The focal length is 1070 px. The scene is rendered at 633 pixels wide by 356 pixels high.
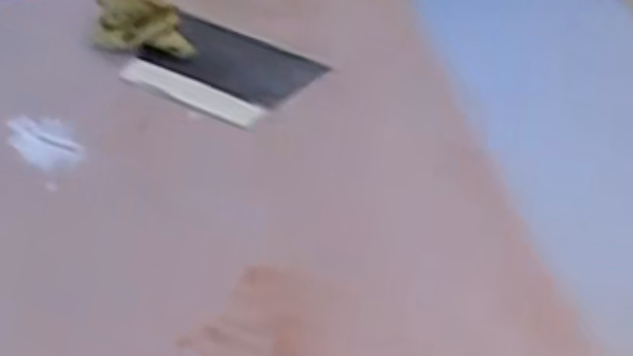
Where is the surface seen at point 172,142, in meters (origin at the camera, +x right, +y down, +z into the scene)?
(-0.106, -0.026, 0.784)

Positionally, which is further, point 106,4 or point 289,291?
point 106,4

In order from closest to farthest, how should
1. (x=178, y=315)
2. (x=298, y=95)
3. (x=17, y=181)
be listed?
(x=178, y=315)
(x=17, y=181)
(x=298, y=95)

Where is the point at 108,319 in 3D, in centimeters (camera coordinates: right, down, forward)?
(-12.5, 8.5, 64.5)

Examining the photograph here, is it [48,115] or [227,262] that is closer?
[227,262]

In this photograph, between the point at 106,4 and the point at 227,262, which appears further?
the point at 106,4

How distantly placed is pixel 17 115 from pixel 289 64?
21.1 centimetres

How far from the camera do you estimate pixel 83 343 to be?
0.634 metres

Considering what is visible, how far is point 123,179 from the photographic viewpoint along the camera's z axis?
0.754 m

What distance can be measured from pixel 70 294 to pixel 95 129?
172mm

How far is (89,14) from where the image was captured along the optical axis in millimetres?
869

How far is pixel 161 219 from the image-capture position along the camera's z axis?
0.710 metres

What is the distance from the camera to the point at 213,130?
2.582 feet

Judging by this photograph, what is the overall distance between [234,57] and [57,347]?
1.012ft

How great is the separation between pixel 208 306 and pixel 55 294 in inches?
3.70

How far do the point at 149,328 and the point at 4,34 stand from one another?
13.00 inches

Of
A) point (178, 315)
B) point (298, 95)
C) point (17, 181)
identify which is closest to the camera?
point (178, 315)

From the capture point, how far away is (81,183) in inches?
29.17

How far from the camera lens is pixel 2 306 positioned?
65.4 cm

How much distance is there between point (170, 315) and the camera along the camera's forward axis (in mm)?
649

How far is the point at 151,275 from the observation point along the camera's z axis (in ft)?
2.192

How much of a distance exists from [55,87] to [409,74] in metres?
0.280

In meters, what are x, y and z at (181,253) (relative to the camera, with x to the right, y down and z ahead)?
(-0.086, 0.048, 0.684)
